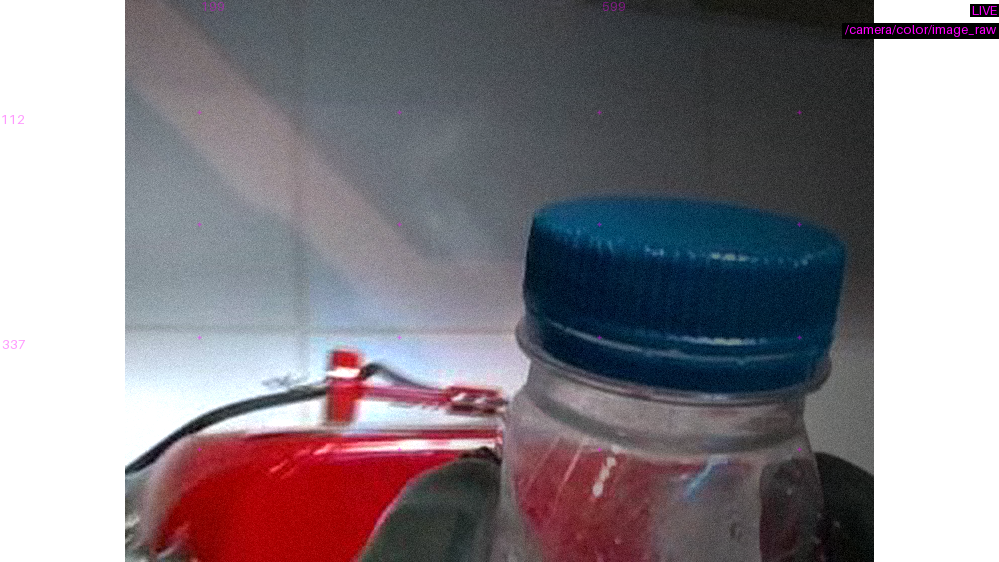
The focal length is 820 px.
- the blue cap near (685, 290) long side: 2.9 cm
